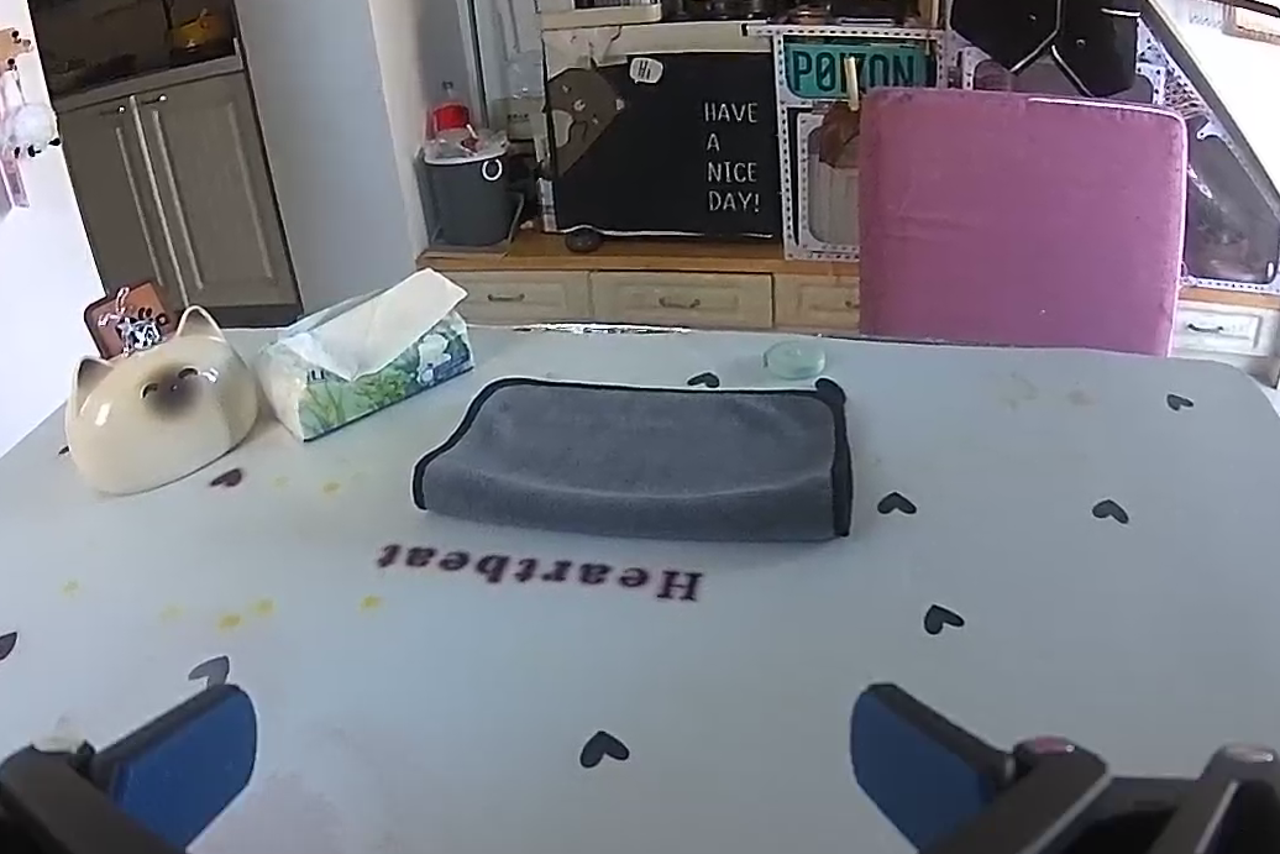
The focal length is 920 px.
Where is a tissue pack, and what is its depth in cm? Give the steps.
Pixel: (358, 357)
Edge pixels: (266, 398), (457, 314)
Apparent span = sqrt((457 - 266)^2 + (398 - 314)^2) = 209 px
True span ≈ 18.2 cm
Distance from the camera = focal length * true span / apparent span = 920 * 18.2 / 209 = 80.1 cm
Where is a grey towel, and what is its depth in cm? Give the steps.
Pixel: (565, 457)
Edge pixels: (424, 459), (849, 461)
Apparent span = sqrt((849 - 424)^2 + (461 - 459)^2) = 425 px
True span ≈ 30.0 cm
Distance from the camera = focal length * true span / apparent span = 920 * 30.0 / 425 = 64.9 cm
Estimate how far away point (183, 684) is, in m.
0.535
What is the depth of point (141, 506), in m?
0.712
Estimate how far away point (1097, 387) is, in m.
0.694
